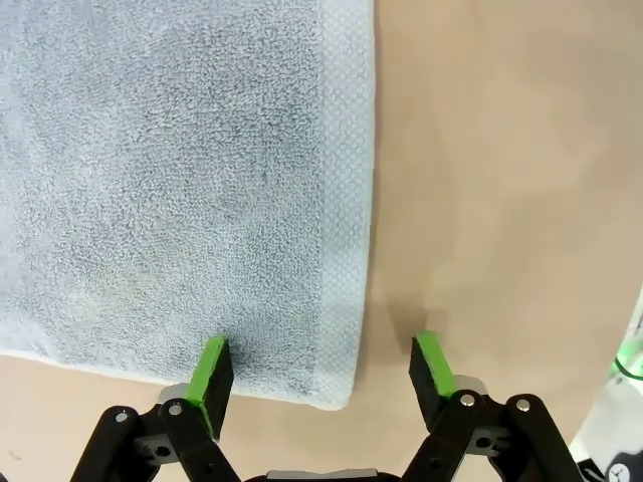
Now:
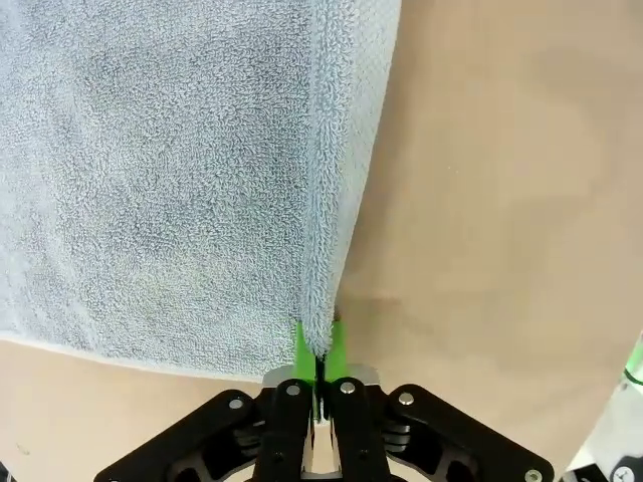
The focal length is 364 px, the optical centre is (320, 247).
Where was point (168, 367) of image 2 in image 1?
[128, 376]
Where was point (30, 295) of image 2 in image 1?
out of view
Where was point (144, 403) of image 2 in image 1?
hidden
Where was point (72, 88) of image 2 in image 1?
[20, 116]
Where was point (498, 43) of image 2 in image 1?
[432, 30]
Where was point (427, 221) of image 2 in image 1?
[362, 228]
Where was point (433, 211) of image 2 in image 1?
[368, 217]
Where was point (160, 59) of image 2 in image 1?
[91, 82]
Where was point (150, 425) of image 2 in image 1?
hidden
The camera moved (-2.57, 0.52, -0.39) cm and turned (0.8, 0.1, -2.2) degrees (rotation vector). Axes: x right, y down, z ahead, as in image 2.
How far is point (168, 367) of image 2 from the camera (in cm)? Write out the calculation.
Match in image 1: (128, 376)
Lens distortion: too large to triangulate
Depth: about 16.5 cm
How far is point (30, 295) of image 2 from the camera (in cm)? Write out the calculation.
Match in image 1: out of view, so can't triangulate
Depth: about 15.5 cm
